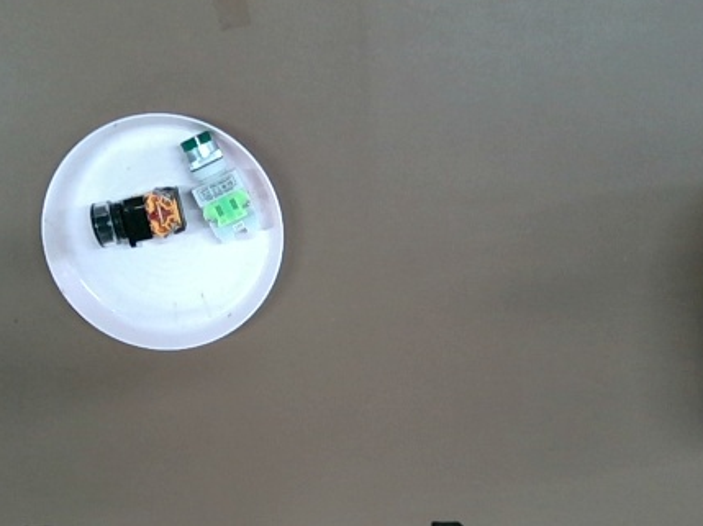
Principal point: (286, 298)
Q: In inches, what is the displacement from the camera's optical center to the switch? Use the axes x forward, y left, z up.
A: (18.6, 4.3, 2.4)
